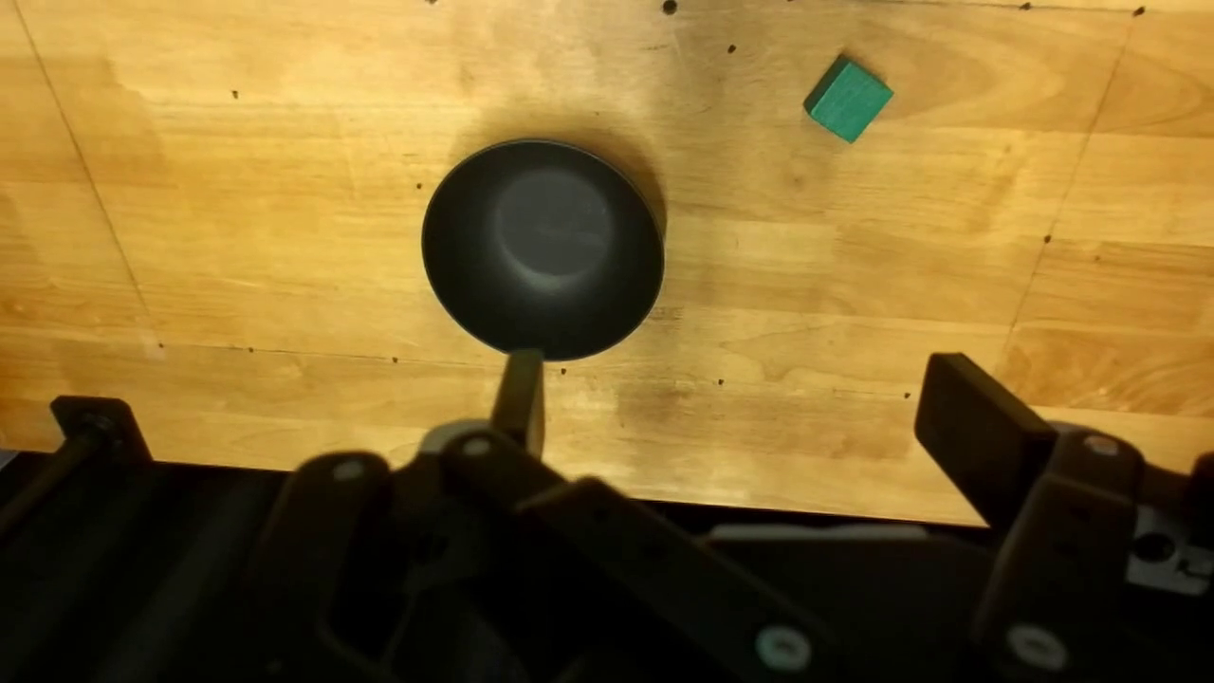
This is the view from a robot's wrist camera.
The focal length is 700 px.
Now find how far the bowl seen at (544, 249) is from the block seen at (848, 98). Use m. Around 0.243m
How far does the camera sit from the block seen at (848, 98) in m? Around 0.449m
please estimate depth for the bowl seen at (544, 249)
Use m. Around 0.549m
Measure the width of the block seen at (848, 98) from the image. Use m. Around 0.043m
